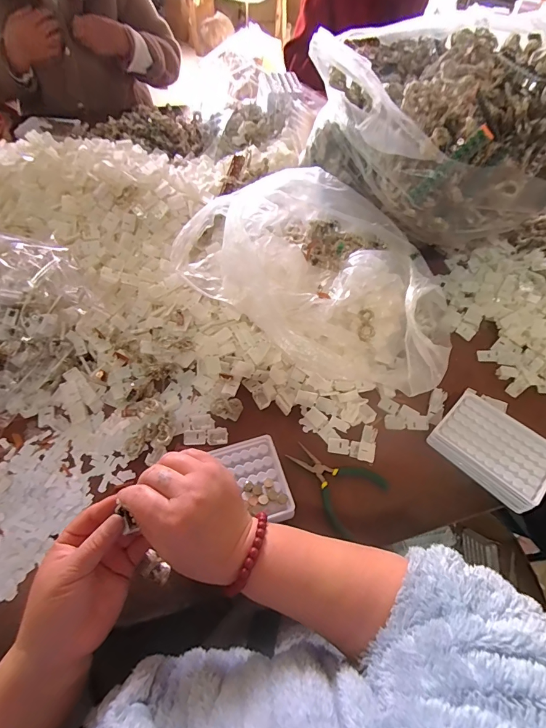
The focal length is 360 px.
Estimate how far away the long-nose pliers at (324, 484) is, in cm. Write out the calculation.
Opposite edges: (299, 444), (353, 540)
Physical size across the line of sight ≈ 13.6 cm
Size in the image = √((353 − 299)² + (540 − 444)²) = 110 px
Distance = focal length × physical size ÷ size in the image = 360 × 13.6 ÷ 110 = 44.5 cm
